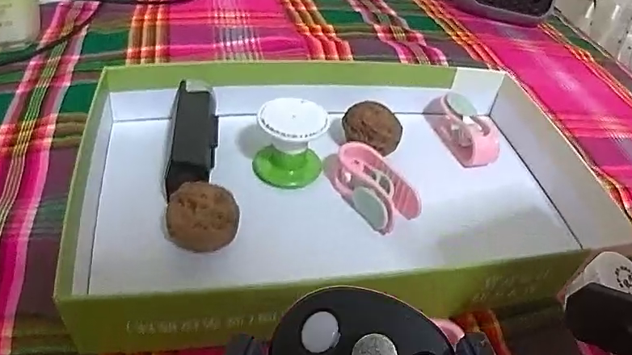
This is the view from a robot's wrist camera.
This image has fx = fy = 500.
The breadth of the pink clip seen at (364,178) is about twenty-seven millimetres.
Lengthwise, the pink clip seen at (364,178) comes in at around forty-one millimetres.
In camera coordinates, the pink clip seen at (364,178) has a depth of two hundred twenty-six millimetres.
